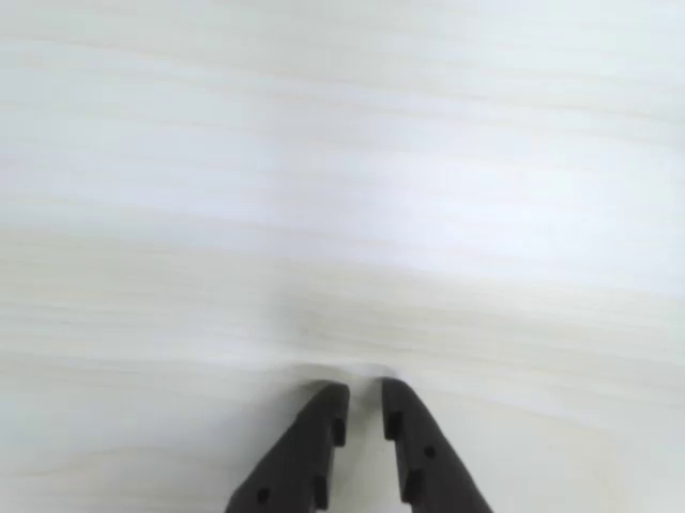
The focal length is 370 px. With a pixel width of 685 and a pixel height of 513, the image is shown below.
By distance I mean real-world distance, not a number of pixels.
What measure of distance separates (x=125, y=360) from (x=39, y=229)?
2.02 inches

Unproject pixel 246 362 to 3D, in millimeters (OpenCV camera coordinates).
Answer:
(-22, 27, 123)

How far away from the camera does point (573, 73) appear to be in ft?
0.395

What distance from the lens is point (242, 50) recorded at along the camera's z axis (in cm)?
12.0

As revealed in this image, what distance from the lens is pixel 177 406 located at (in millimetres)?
123

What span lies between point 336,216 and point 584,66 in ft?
0.311

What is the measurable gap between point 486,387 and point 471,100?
3.69 inches

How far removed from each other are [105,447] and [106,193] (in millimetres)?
84

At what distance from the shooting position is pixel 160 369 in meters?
0.123

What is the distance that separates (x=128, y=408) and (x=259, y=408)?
43mm

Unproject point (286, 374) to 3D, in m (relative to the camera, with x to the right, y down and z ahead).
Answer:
(-0.009, 0.032, 0.124)

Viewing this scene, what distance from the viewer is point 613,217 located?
12.3 centimetres

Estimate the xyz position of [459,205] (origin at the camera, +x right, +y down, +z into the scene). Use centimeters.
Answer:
(4.8, -2.5, 12.1)

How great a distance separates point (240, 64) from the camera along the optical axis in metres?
0.120

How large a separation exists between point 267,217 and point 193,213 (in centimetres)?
2.4

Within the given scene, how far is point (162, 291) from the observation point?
0.122 m

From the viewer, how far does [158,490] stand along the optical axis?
0.126 m

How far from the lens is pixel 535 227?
0.400 feet
